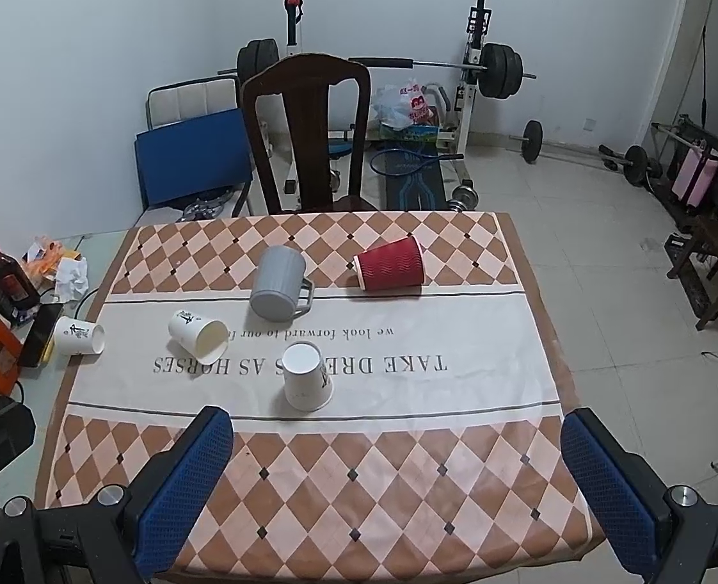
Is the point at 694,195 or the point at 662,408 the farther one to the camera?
the point at 694,195

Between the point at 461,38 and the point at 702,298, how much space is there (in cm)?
204.3

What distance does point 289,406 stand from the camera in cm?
54.7

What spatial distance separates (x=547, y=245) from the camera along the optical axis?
5.962ft

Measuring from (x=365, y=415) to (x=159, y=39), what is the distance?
5.418 ft

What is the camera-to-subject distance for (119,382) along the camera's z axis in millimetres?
566

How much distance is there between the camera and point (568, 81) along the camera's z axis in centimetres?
209.0

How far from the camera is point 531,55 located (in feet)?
6.509

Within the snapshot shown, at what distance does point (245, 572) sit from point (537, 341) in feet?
1.849

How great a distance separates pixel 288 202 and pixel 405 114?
78.9cm

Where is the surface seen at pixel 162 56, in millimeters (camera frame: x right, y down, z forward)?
(-861, -993, 1304)

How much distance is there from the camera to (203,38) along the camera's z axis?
1660 millimetres

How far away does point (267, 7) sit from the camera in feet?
5.808

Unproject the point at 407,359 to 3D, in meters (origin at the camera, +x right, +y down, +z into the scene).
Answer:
(0.073, 0.103, 0.594)

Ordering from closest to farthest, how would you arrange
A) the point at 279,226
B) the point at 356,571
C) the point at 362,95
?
the point at 356,571 → the point at 279,226 → the point at 362,95

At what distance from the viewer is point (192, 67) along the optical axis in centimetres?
162.4

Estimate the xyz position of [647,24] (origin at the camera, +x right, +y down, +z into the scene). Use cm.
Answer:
(187.2, -183.3, 164.2)

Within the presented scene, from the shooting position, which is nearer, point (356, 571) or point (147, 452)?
point (356, 571)

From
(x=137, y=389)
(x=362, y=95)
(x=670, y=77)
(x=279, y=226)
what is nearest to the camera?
(x=137, y=389)

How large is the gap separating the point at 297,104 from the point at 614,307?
1.578 m

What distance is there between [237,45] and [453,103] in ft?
4.548

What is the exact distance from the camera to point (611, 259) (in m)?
1.762

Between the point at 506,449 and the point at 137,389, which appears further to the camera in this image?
the point at 137,389
